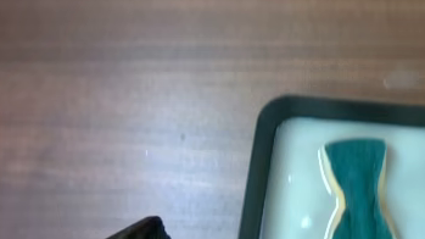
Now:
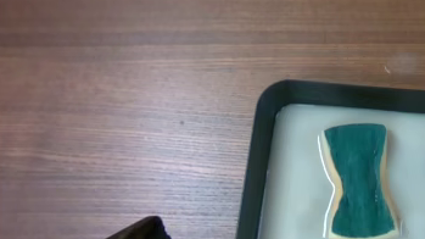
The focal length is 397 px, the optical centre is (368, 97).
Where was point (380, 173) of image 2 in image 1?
[379, 188]
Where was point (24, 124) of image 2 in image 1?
[26, 139]
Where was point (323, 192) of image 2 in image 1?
[324, 206]
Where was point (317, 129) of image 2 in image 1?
[317, 144]
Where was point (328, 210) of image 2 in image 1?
[329, 224]
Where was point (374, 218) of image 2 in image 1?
[373, 233]
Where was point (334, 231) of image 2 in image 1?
out of view
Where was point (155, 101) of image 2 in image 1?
[156, 116]
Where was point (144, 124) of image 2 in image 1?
[145, 139]
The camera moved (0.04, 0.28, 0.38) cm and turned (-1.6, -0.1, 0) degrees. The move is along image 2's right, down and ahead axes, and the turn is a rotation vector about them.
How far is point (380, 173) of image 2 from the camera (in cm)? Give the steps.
Same point in image 1: (379, 188)
Lens distortion: small
Without the rotation = (379, 188) rotated by (1.6, 0.1, 0) degrees = (380, 176)
Shift in y = 176 - 173 = 3 px, too small to triangulate
Depth ≈ 31.3 cm
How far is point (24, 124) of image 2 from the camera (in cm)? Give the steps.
Same point in image 1: (26, 139)
Lens distortion: too large to triangulate
Depth ≈ 34.4 cm
